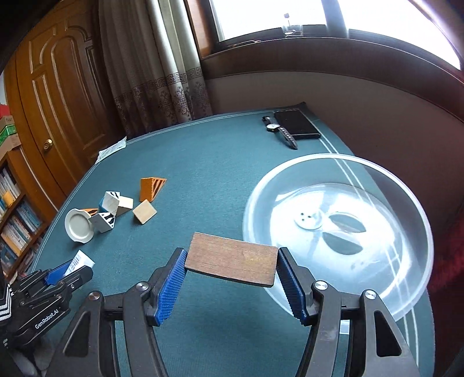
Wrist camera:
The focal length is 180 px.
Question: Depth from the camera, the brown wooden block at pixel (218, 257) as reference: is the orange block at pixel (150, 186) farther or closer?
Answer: Farther

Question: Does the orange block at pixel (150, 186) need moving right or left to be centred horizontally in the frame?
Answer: Right

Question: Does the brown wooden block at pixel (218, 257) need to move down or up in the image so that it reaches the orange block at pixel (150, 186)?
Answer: Up

